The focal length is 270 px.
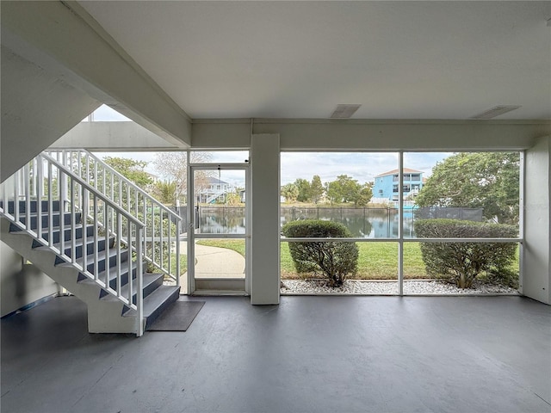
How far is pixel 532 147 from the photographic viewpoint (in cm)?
422

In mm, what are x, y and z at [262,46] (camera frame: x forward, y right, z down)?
(2184, -109, -1308)

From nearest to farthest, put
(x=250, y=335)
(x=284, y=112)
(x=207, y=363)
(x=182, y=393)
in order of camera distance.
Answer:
(x=182, y=393), (x=207, y=363), (x=250, y=335), (x=284, y=112)

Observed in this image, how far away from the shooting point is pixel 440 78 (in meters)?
2.79

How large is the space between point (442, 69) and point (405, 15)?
1.07m

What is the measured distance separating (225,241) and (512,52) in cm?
407

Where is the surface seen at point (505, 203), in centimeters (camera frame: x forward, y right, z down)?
(444, 382, -5)

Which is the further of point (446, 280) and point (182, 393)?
point (446, 280)

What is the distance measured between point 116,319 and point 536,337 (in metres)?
4.73

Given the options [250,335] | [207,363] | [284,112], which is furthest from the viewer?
[284,112]

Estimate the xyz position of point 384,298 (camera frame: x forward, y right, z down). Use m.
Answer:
(4.20, 1.70, 1.45)

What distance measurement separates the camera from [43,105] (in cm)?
199

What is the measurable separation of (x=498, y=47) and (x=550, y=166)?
2954 mm

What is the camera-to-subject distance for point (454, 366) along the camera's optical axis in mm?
2463

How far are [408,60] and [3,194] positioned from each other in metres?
4.49

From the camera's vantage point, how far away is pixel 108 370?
7.88 ft

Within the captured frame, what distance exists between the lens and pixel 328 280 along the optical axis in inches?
177

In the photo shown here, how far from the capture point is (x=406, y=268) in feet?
15.0

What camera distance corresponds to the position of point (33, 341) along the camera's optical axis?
9.50ft

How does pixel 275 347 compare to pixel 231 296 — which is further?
pixel 231 296

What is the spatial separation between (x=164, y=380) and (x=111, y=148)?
3547mm

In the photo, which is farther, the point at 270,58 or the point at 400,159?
the point at 400,159

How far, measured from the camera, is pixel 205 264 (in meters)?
4.46
